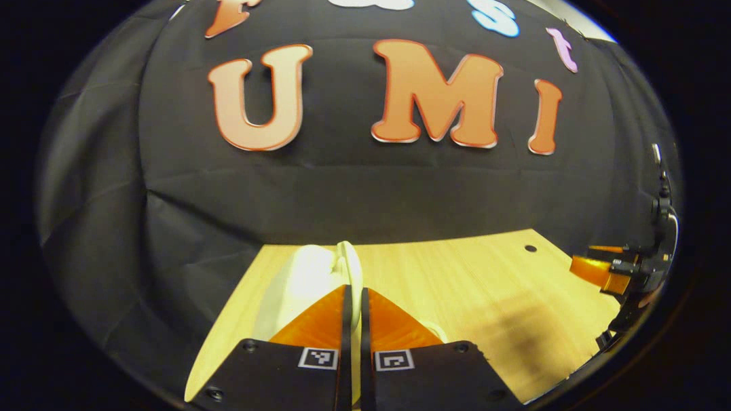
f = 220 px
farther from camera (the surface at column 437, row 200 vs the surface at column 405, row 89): The surface at column 437, row 200.
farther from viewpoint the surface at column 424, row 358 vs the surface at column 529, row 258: The surface at column 529, row 258.
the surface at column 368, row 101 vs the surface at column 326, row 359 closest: The surface at column 326, row 359.
